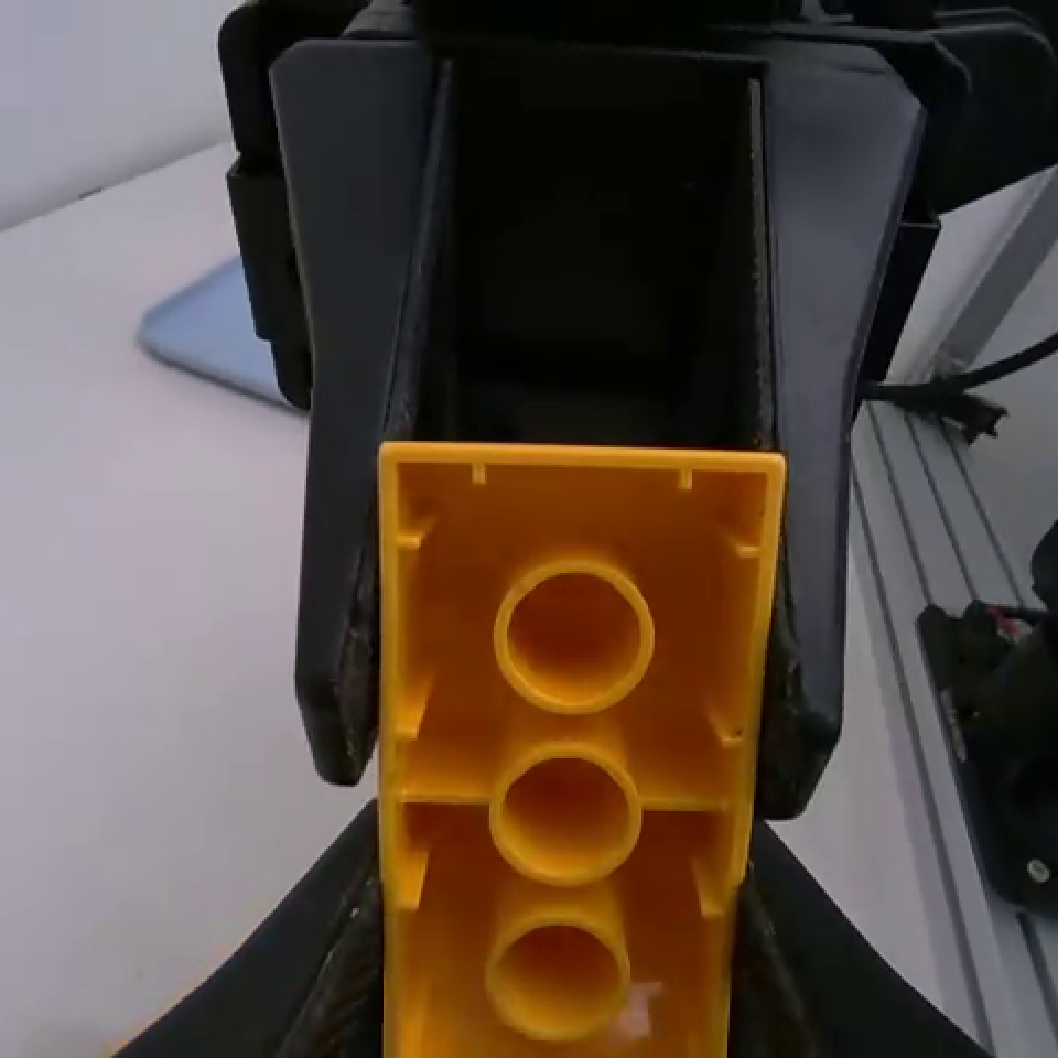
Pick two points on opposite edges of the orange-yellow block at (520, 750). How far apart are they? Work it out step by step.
Actual span ≈ 3.1 cm
Edge pixels: (382, 750), (757, 750)
Span in the image = 757 − 382 = 375 px
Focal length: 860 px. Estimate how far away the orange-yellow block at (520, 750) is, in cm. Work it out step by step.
Distance from the camera = focal length × actual span / span in the image = 860 × 3.1 / 375 = 7.1 cm
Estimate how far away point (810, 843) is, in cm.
40.8
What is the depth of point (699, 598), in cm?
7.2
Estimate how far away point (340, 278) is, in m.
0.079
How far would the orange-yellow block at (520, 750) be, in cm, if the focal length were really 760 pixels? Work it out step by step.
Distance from the camera = focal length × actual span / span in the image = 760 × 3.1 / 375 = 6.3 cm
